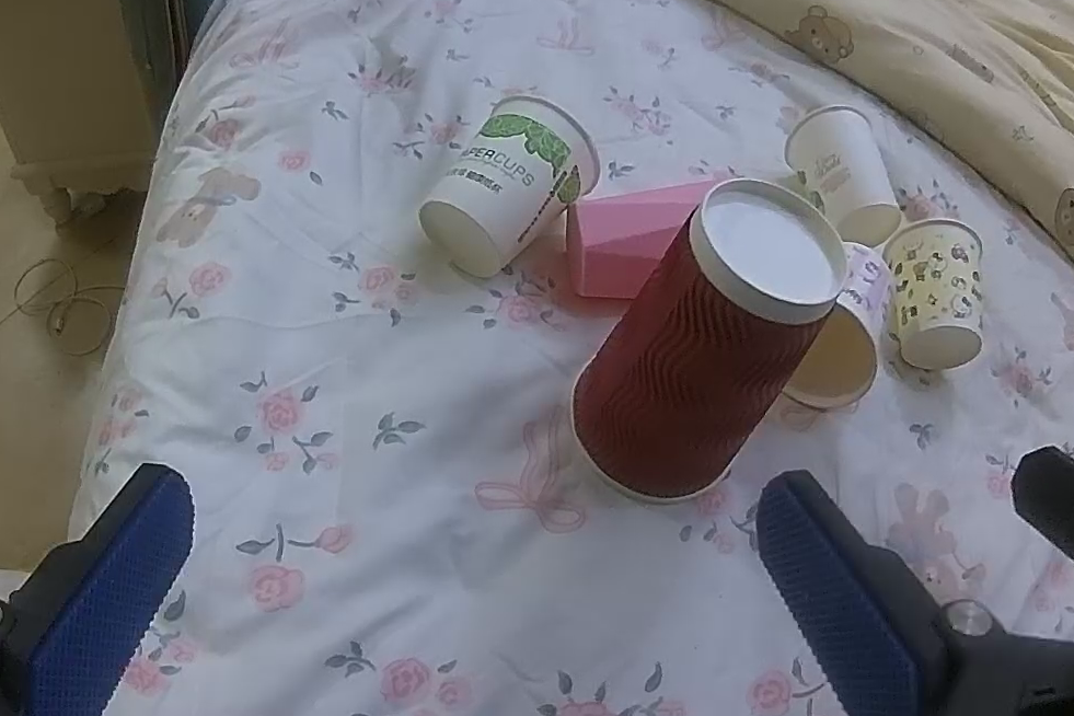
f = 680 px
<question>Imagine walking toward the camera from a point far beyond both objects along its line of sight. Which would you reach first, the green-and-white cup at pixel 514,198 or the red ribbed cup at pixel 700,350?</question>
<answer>the green-and-white cup</answer>
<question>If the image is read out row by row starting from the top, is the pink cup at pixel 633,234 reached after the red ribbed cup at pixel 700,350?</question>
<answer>no</answer>
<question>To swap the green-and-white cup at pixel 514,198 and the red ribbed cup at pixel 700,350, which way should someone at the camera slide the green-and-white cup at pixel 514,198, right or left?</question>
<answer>right</answer>
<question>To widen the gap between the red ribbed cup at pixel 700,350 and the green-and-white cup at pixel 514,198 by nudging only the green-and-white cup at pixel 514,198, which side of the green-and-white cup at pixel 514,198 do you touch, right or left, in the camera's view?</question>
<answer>right</answer>
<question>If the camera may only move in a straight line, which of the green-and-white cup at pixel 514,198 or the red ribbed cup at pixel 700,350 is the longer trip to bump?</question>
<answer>the green-and-white cup</answer>
